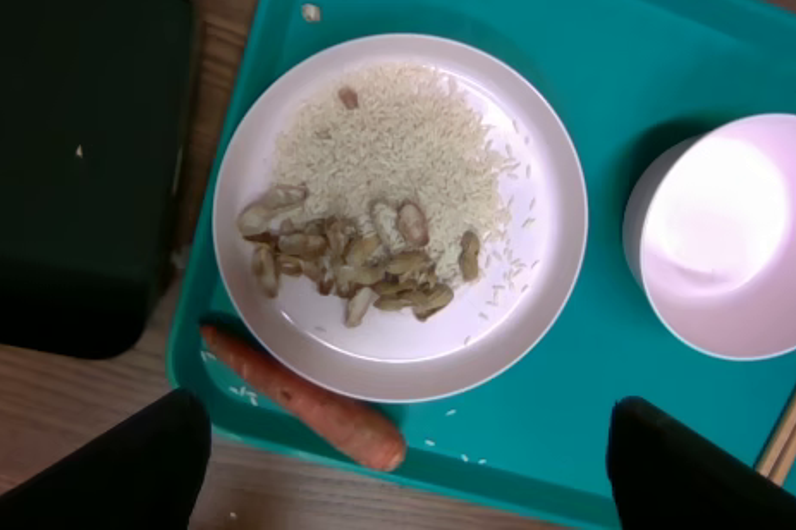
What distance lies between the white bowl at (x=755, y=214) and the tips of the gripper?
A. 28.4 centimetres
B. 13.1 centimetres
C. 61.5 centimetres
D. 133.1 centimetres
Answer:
A
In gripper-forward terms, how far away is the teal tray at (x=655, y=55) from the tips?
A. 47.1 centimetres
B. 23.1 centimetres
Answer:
B
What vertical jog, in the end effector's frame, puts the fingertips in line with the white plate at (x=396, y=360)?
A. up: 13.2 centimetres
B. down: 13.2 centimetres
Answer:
B
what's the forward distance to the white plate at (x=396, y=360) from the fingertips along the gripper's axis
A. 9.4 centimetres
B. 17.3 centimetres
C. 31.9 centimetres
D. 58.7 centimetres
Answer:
B
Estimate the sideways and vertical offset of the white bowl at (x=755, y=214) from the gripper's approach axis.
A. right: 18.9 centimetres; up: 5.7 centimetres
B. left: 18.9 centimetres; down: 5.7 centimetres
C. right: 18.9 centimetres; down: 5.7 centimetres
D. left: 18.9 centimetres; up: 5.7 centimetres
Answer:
C
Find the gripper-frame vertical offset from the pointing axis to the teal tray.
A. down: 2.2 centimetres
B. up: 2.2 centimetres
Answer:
B
